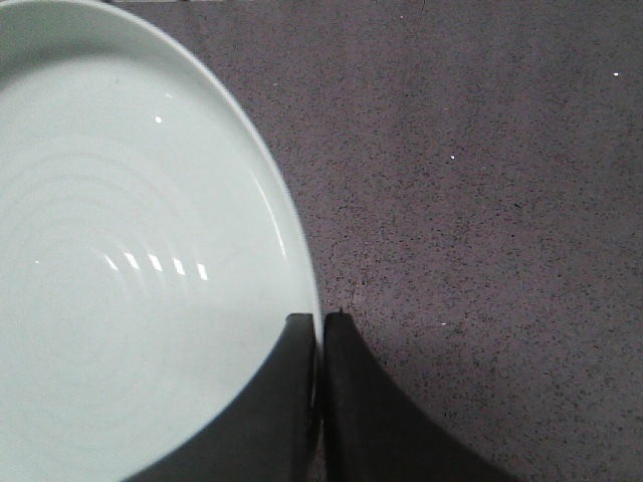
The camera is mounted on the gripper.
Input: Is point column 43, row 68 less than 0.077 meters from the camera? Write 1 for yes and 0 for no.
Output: 0
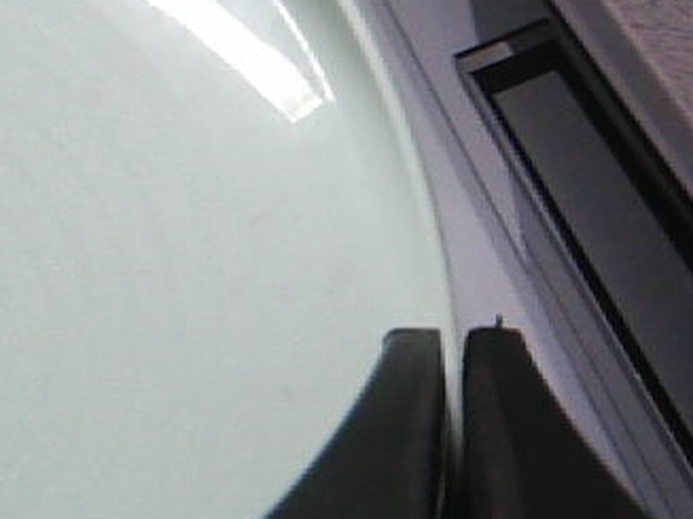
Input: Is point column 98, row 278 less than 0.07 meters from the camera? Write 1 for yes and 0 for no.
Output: 0
